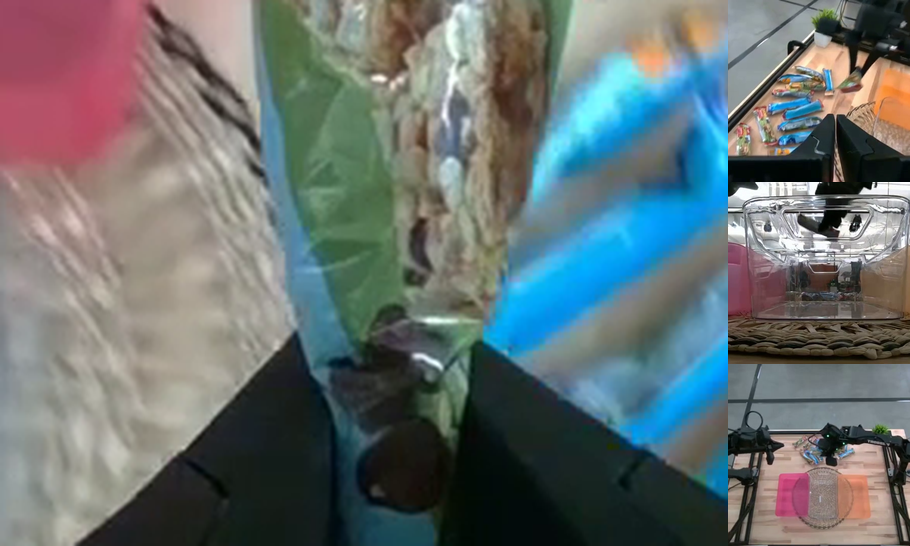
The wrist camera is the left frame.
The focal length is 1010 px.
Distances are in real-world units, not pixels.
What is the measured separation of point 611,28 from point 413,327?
28.3 cm

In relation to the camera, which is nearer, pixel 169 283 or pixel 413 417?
pixel 413 417

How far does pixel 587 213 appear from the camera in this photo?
0.32 m

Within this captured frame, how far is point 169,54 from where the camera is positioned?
0.32 meters

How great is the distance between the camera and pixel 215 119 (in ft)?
1.05

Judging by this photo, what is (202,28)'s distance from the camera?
32.7cm

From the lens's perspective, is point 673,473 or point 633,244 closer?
point 673,473

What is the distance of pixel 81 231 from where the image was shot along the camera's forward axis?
31.0 cm

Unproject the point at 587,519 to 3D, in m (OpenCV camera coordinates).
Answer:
(0.015, 0.016, 0.069)

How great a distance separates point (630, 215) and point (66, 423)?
0.18 m

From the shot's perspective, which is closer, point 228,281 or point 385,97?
point 385,97

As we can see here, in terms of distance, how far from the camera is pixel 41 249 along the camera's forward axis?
1.010ft

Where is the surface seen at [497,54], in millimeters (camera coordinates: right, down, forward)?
(11, -18, 82)

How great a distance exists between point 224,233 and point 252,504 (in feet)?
0.81

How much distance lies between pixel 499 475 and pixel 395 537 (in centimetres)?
1.1

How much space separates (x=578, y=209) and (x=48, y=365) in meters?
0.17

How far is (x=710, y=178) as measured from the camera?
1.009ft

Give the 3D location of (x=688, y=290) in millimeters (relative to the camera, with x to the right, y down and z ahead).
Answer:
(99, 5, 316)

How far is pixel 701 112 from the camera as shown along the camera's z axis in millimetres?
309

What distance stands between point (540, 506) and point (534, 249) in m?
0.24

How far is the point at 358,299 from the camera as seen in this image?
0.08 metres
